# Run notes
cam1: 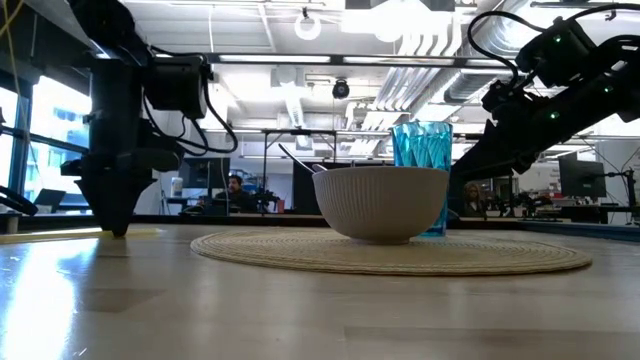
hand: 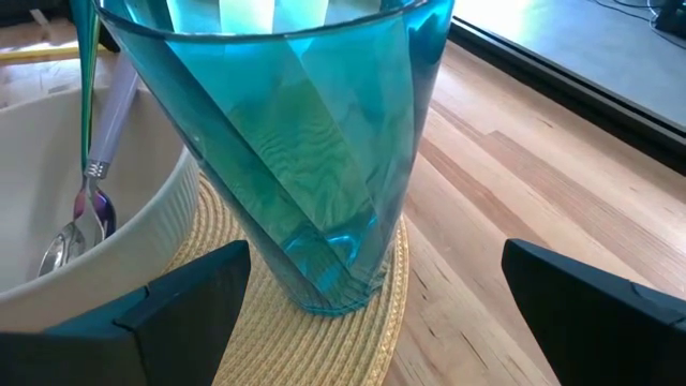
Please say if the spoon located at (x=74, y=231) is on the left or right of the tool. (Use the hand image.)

left

